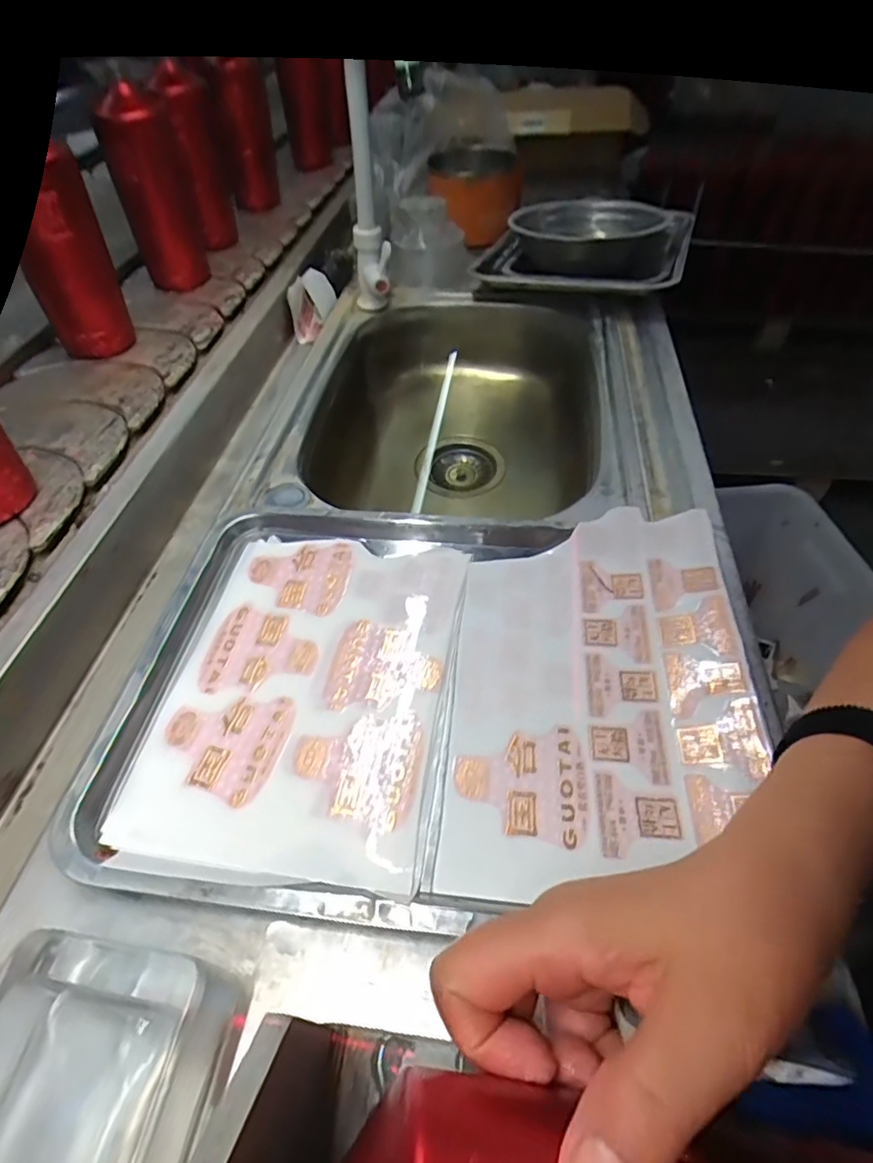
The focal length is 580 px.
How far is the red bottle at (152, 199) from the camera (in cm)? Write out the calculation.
Opposite edges: (118, 80), (186, 292)
Real span ≈ 26.5 cm
Span in the image = √((186 - 118)² + (292 - 80)²) = 223 px
Distance = focal length × real span / span in the image = 580 × 26.5 / 223 = 68.9 cm
